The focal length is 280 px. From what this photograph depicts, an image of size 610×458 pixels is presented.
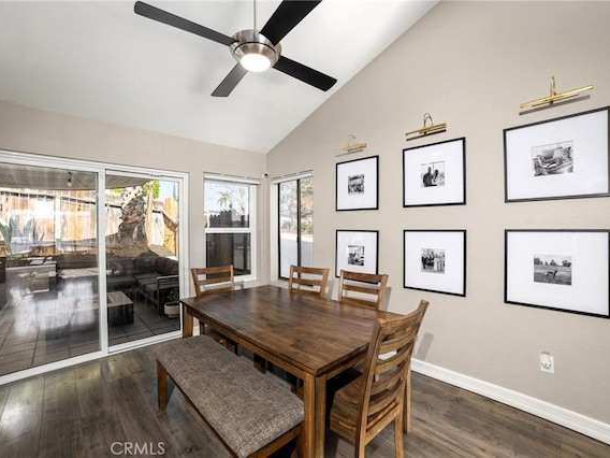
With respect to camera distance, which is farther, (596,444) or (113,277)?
(113,277)

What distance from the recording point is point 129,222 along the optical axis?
3.14 meters

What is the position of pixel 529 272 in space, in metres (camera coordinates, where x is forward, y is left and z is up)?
(2.00, -1.63, -0.31)

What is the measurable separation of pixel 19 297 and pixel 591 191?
4639mm

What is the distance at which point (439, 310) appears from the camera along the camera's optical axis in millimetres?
2450

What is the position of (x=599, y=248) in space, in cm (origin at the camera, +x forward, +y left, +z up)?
(174, -187, -13)

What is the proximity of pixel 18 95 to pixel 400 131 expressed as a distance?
3.38 m

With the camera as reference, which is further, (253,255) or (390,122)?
(253,255)

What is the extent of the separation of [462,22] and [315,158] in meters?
1.87

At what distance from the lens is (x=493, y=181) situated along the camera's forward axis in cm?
215

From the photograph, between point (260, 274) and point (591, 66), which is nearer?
point (591, 66)

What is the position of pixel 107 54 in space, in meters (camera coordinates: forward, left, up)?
(2.21, 1.58, 1.40)

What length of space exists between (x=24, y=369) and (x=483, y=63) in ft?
15.6

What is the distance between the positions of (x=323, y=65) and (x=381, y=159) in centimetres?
112

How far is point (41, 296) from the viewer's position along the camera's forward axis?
8.76 feet

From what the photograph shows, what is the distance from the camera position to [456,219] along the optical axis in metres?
2.34

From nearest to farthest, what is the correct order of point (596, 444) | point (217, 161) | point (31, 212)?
point (596, 444) → point (31, 212) → point (217, 161)

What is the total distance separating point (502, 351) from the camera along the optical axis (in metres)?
2.12

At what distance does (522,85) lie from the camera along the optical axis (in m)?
2.01

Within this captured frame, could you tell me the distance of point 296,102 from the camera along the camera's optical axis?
3.27 m

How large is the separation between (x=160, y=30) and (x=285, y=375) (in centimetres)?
307

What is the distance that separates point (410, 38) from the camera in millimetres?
2596

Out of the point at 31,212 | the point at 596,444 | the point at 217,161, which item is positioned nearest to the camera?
the point at 596,444
